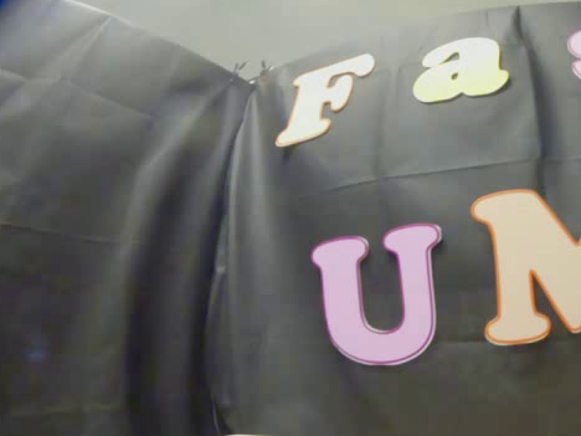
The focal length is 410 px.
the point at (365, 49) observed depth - 1.103 meters
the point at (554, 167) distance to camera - 0.628 meters
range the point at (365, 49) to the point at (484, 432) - 1.152 meters
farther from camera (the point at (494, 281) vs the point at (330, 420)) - the point at (330, 420)
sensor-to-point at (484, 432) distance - 0.543 meters
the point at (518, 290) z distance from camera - 0.585 meters
